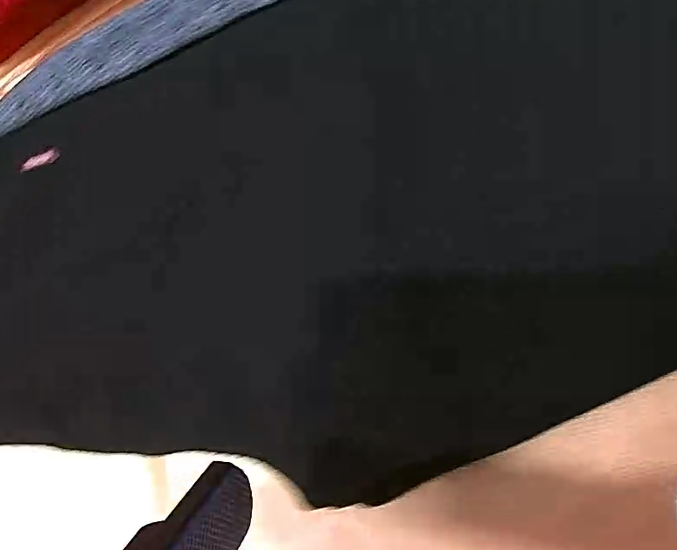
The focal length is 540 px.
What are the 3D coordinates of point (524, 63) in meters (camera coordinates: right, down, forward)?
(0.063, -0.077, 0.173)

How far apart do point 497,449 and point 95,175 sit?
208 millimetres

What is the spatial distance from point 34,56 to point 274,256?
24.4cm

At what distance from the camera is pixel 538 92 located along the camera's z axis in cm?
16.9

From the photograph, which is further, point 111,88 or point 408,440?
point 111,88

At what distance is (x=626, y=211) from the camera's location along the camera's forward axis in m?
0.15

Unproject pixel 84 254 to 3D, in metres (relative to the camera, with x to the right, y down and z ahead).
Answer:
(-0.118, -0.010, 0.227)

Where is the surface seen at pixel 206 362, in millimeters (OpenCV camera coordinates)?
(-50, 31, 196)

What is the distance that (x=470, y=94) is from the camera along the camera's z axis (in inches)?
6.99

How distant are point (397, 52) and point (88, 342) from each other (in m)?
0.17

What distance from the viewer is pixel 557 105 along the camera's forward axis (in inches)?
6.56

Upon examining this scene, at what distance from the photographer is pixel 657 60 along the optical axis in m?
0.16

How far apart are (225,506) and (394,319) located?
0.09 m

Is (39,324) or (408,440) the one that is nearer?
(408,440)

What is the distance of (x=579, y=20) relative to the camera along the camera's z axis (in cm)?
16.8

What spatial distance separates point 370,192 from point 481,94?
0.05m

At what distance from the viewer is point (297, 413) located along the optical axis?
18.1 centimetres

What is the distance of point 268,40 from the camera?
0.692 feet

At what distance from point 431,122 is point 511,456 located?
115mm

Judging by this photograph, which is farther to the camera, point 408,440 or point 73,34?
point 73,34

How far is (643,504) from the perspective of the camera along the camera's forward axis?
0.14 meters
